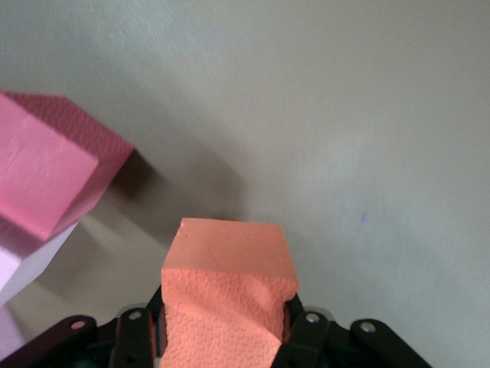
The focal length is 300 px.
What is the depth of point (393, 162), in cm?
22.4
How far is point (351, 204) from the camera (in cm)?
23.2
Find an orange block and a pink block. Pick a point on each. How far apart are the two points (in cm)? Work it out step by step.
Orange block: at (228, 275), depth ≈ 12.5 cm
Pink block: at (62, 159), depth ≈ 15.8 cm
Gap across the image ≈ 10.5 cm
Depth gap = 15.8 - 12.5 = 3.3 cm
Straight-line distance = sqrt(gap across the image^2 + depth gap^2) = sqrt(10.5^2 + 3.3^2) = 11.0 cm
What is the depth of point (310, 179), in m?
0.226
